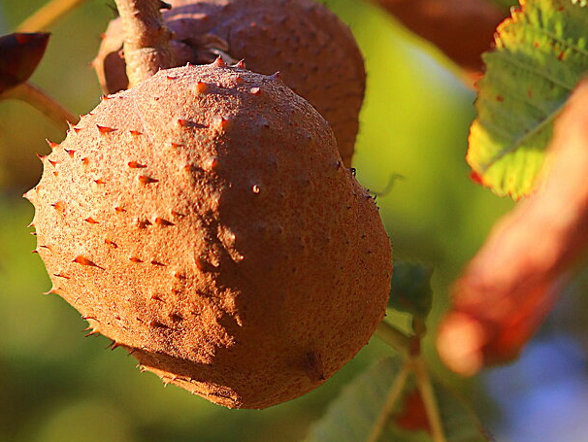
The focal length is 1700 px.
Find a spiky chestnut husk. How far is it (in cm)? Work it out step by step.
Location: (215, 234)
Edge pixels: (73, 126), (360, 346)
Apparent size = sqrt((360 - 73)^2 + (346 - 126)^2) = 362 px
True size: about 4.9 cm
Distance = focal length * true size / apparent size = 1700 * 4.9 / 362 = 23.0 cm
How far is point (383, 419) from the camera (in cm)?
30.5
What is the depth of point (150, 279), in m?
0.230
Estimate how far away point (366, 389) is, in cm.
30.5
